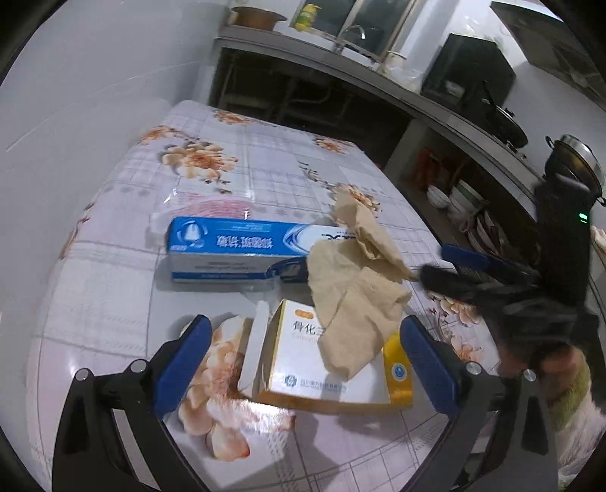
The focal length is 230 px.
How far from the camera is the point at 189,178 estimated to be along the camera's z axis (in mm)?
274

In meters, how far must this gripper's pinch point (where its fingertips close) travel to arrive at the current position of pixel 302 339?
0.031

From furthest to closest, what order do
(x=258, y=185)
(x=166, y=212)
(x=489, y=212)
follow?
1. (x=489, y=212)
2. (x=258, y=185)
3. (x=166, y=212)

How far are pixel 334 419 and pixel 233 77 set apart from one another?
62.34 inches

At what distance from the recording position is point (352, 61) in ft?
2.514

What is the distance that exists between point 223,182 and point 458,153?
124.8 centimetres

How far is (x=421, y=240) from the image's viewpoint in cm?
38.7

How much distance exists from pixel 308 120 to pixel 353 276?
1.364 m

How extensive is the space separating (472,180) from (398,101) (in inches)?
25.32

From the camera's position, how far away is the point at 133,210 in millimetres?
196

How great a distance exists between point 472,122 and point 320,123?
899 mm

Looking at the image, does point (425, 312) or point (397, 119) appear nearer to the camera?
point (425, 312)

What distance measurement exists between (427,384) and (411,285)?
0.234 meters

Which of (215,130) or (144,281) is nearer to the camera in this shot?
(144,281)

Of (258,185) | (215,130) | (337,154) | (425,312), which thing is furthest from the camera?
(337,154)

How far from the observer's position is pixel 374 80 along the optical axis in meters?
0.851

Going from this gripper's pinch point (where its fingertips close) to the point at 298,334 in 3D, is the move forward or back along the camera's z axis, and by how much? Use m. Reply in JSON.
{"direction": "forward", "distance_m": 0.022}

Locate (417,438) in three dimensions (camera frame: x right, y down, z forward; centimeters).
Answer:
(10.2, 16.7, 14.0)

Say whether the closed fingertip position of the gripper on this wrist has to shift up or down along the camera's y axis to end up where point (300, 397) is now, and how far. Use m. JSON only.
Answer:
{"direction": "down", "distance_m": 0.054}

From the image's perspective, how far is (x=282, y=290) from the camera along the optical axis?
0.694 ft

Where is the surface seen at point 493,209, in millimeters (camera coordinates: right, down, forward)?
(994, -230, 903)

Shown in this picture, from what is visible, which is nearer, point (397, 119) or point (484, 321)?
point (484, 321)

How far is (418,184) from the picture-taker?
39.39 inches

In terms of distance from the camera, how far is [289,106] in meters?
1.182

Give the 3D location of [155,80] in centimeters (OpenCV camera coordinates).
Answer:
(-29.1, -34.0, 28.6)

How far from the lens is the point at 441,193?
2.999 ft

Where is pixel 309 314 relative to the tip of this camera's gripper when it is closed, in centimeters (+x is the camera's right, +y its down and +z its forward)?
(0.4, 1.0, 3.6)
